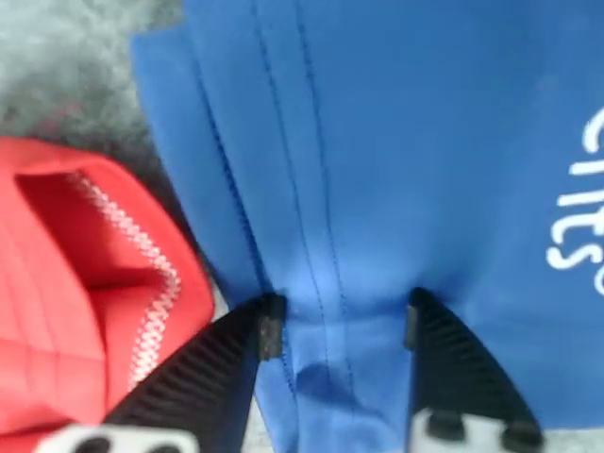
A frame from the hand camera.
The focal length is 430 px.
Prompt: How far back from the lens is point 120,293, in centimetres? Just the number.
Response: 10.6

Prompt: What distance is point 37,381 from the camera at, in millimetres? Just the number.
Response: 110

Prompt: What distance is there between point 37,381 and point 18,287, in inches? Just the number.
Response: 1.2

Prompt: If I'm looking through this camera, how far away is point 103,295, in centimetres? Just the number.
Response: 10.4

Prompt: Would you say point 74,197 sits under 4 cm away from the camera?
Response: no

